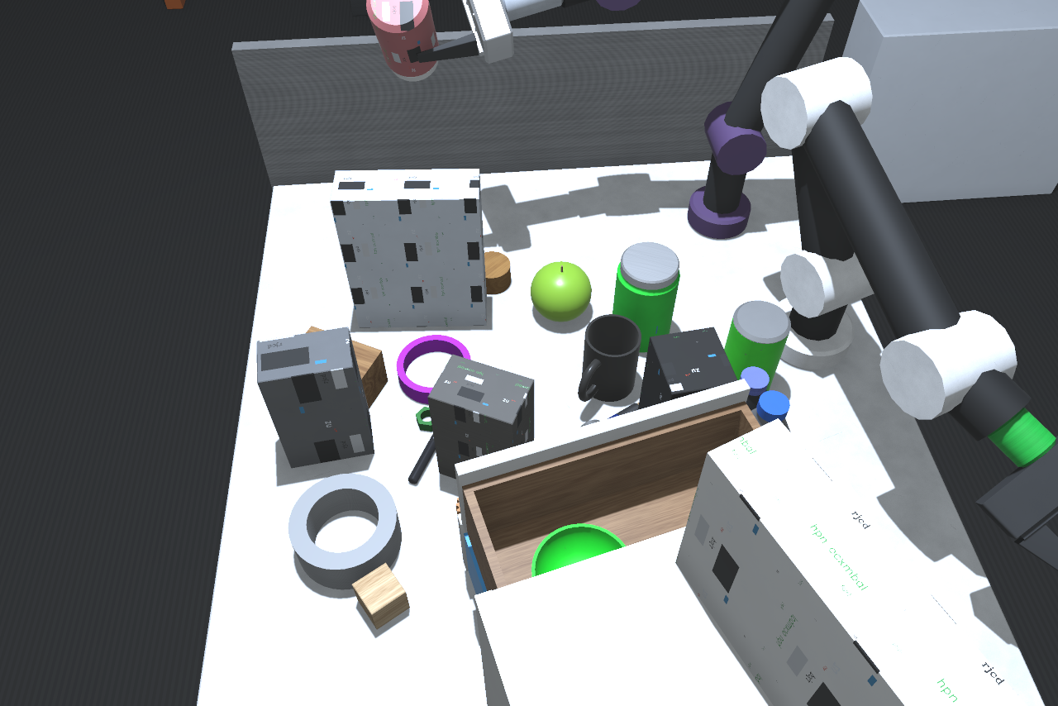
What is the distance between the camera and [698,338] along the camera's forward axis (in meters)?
0.885

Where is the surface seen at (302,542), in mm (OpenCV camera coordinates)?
(-235, 197, 904)

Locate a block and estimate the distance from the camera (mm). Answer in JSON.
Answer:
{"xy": [381, 595], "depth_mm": 875}

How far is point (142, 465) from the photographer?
81.85 inches

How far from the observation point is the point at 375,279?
1083 millimetres

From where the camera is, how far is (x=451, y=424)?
91.9 cm

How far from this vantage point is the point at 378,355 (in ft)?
3.433

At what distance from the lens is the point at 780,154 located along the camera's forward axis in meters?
1.414

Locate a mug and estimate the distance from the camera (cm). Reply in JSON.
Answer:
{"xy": [609, 369], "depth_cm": 102.7}

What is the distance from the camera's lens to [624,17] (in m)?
3.361

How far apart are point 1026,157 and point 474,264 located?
220.6cm

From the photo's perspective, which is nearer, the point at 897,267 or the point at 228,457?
the point at 897,267

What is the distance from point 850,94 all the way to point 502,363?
0.512 metres

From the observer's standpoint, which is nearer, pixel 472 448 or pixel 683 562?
pixel 683 562

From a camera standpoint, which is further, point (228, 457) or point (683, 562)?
point (228, 457)

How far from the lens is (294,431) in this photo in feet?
3.164

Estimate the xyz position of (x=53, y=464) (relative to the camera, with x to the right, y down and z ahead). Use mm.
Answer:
(-1139, 266, 2082)

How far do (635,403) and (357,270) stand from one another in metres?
0.377

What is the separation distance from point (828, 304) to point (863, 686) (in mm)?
607
